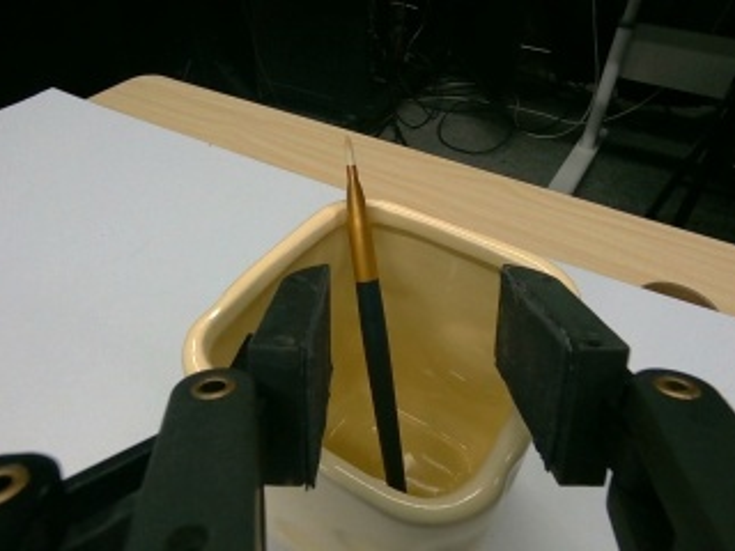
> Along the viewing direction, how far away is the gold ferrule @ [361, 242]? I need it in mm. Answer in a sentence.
The gold ferrule @ [361, 242] has a depth from the camera of 150 mm.
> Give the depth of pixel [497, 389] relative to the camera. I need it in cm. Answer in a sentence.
Measured from the camera, pixel [497, 389] is 18.0 cm away.
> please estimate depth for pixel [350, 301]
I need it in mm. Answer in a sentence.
The camera is separated from pixel [350, 301] by 181 mm.
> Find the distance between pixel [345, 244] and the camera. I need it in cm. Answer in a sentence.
Looking through the camera, pixel [345, 244] is about 16.3 cm away.
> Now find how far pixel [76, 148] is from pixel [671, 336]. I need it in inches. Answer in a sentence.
The segment joining pixel [671, 336] and pixel [76, 148] has a length of 16.8 in.
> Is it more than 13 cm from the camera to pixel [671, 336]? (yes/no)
Yes.
